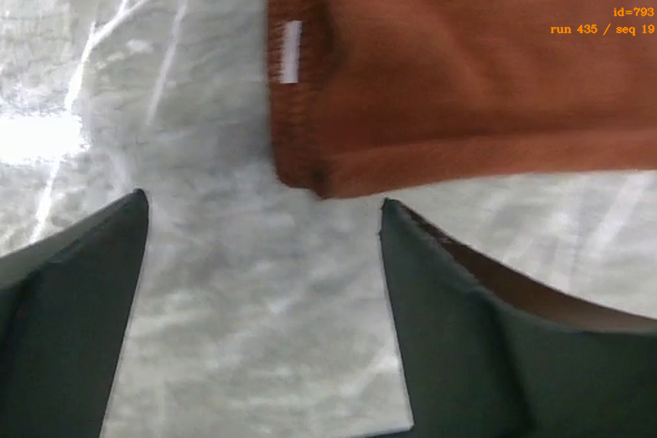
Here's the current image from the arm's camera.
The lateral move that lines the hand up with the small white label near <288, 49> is 0.7 centimetres right.
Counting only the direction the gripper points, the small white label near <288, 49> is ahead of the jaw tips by 7.6 centimetres.
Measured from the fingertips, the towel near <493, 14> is 13.7 centimetres away.
